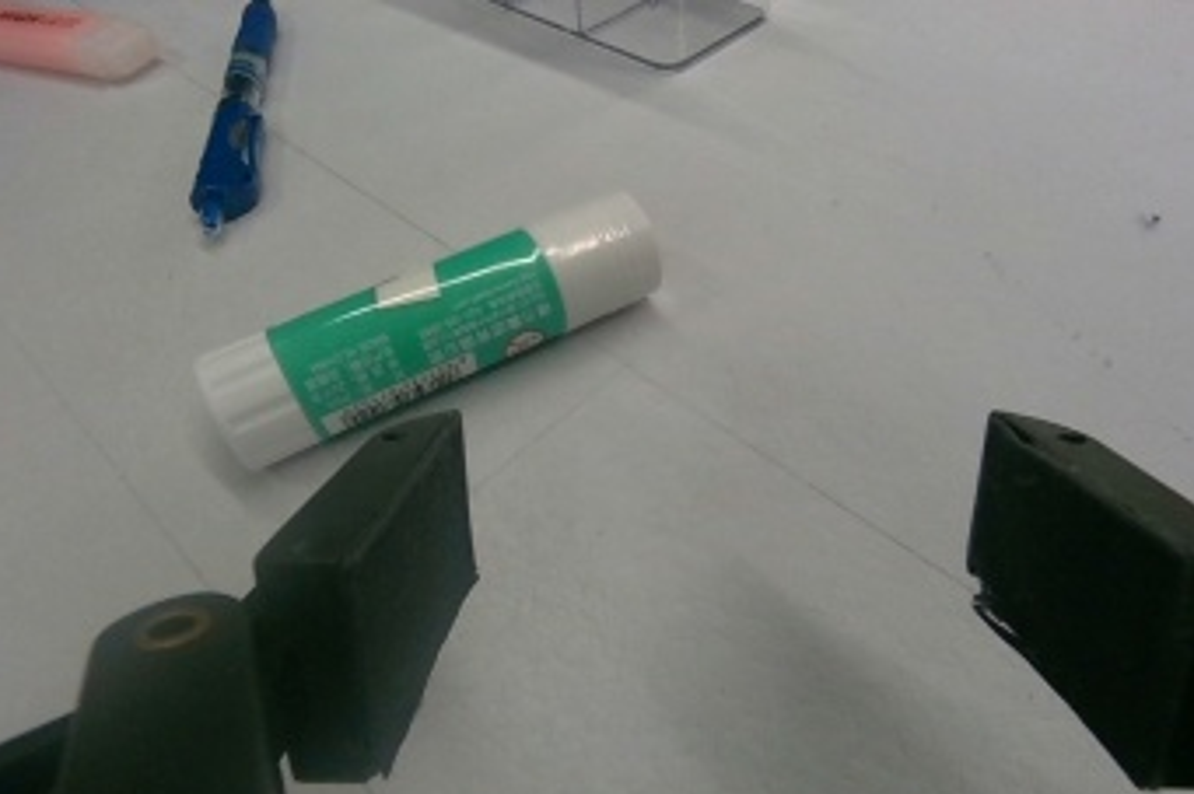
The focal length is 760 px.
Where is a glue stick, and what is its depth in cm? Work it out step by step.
Position in the image: (323, 376)
Opposite edges: (215, 418), (653, 240)
Apparent span = √((653 - 215)² + (418 - 240)²) = 473 px
Real span ≈ 9.6 cm
Distance = focal length × real span / apparent span = 760 × 9.6 / 473 = 15.4 cm
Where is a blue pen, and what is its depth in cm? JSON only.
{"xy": [229, 176], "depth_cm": 21.1}
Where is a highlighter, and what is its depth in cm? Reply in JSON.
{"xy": [75, 43], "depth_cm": 26.0}
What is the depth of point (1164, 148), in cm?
22.2
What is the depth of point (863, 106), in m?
0.240
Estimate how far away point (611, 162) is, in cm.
22.5
